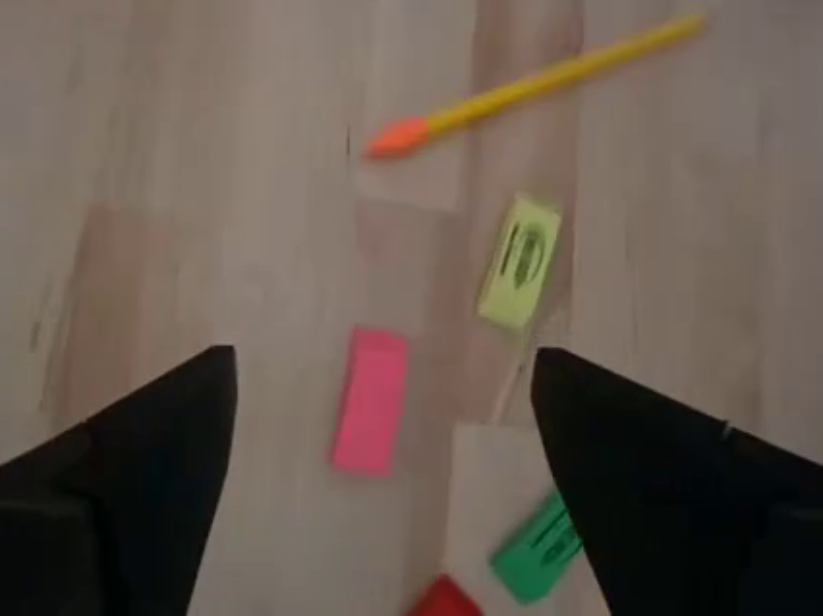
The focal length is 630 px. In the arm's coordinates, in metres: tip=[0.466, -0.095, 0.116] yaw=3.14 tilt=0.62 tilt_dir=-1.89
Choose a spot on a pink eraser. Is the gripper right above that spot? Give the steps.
Pink eraser: pixel (373, 396)
Where the gripper would land: (298, 404)
Error right in the image ~ 0.027 m
Error up in the image ~ 0.002 m
Image right, in the arm's axes = (cos(yaw), sin(yaw)) = (cos(3.14), sin(3.14)) = (-1.000, 0.002)
Image up, in the arm's axes = (-sin(yaw), cos(yaw)) = (-0.002, -1.000)
Move = error right * image right + error up * image up = 0.027 * (-1.000, 0.002) + 0.002 * (-0.002, -1.000) = (-0.027, -0.002) m
New position = tip + move = (0.466, -0.095) + (-0.027, -0.002) = (0.439, -0.097) m
Distance to move = sqrt((-0.027)**2 + (-0.002)**2) = 0.027 m
Lined up (within 0.02 m)? 0.027 >= 0.02, so no
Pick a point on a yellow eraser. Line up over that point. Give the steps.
Yellow eraser: pixel (520, 263)
Where the gripper would land: (298, 404)
Error right in the image ~ 0.085 m
Error up in the image ~ 0.053 m
Image right, in the arm's axes = (cos(yaw), sin(yaw)) = (cos(3.14), sin(3.14)) = (-1.000, 0.002)
Image up, in the arm's axes = (-sin(yaw), cos(yaw)) = (-0.002, -1.000)
Move = error right * image right + error up * image up = 0.085 * (-1.000, 0.002) + 0.053 * (-0.002, -1.000) = (-0.085, -0.053) m
New position = tip + move = (0.466, -0.095) + (-0.085, -0.053) = (0.381, -0.148) m
Distance to move = sqrt((-0.085)**2 + (-0.053)**2) = 0.100 m
Lined up before the move (within 0.02 m)? 0.100 >= 0.02, so no
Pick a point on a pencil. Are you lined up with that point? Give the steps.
Pencil: pixel (539, 87)
Where the gripper would land: (298, 404)
Error right in the image ~ 0.096 m
Error up in the image ~ 0.127 m
Image right, in the arm's axes = (cos(yaw), sin(yaw)) = (cos(3.14), sin(3.14)) = (-1.000, 0.002)
Image up, in the arm's axes = (-sin(yaw), cos(yaw)) = (-0.002, -1.000)
Move = error right * image right + error up * image up = 0.096 * (-1.000, 0.002) + 0.127 * (-0.002, -1.000) = (-0.096, -0.127) m
New position = tip + move = (0.466, -0.095) + (-0.096, -0.127) = (0.370, -0.222) m
Distance to move = sqrt((-0.096)**2 + (-0.127)**2) = 0.159 m
Lined up (within 0.02 m)? 0.159 >= 0.02, so no
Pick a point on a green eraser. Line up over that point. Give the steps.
Green eraser: pixel (543, 543)
Where the gripper would land: (298, 404)
Error right in the image ~ 0.091 m
Error up in the image ~ -0.050 m
Image right, in the arm's axes = (cos(yaw), sin(yaw)) = (cos(3.14), sin(3.14)) = (-1.000, 0.002)
Image up, in the arm's axes = (-sin(yaw), cos(yaw)) = (-0.002, -1.000)
Move = error right * image right + error up * image up = 0.091 * (-1.000, 0.002) + (-0.050) * (-0.002, -1.000) = (-0.091, 0.050) m
New position = tip + move = (0.466, -0.095) + (-0.091, 0.050) = (0.375, -0.045) m
Distance to move = sqrt((-0.091)**2 + 0.050**2) = 0.104 m
Lined up before the move (within 0.02 m)? 0.104 >= 0.02, so no
